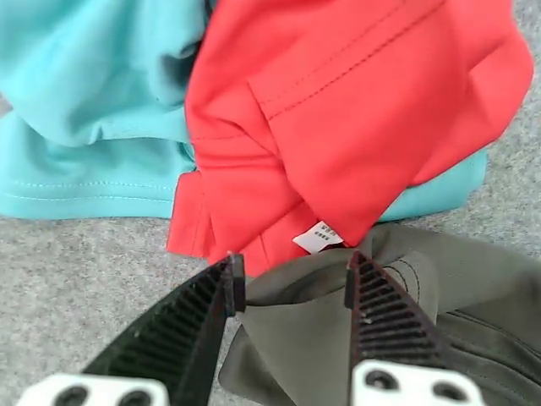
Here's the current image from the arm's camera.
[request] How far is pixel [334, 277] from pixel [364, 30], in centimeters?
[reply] 9.3cm.
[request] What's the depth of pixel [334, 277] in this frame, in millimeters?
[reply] 159mm.
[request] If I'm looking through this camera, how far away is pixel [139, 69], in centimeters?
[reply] 14.9cm.
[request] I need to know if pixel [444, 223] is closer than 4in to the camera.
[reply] Nope.
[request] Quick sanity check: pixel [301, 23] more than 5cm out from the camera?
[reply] Yep.
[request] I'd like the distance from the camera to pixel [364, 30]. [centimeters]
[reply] 11.8cm.
